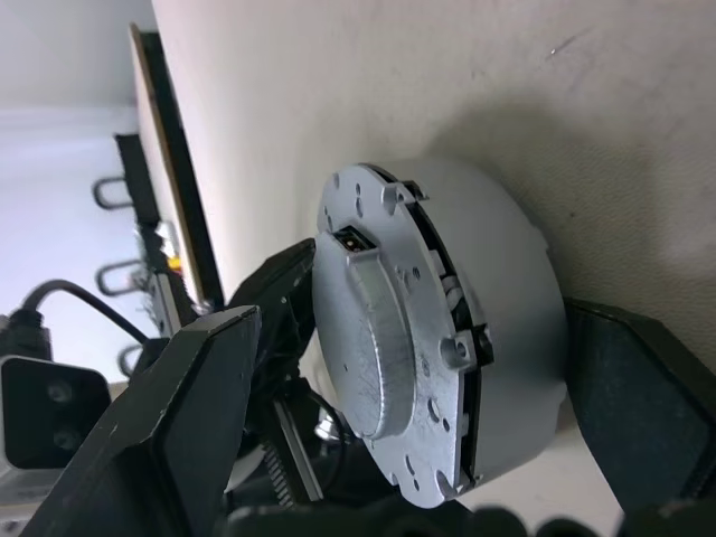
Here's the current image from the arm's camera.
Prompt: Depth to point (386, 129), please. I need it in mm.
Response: Point (386, 129) sits about 151mm away.

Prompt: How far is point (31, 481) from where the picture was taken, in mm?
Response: Somewhere near 132mm.

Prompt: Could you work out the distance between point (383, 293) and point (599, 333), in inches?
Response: Around 1.6in, point to point.

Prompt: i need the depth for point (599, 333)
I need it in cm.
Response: Looks like 7.9cm.

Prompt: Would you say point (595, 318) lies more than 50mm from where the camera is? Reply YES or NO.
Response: YES

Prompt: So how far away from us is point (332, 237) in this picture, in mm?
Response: 107mm from the camera.

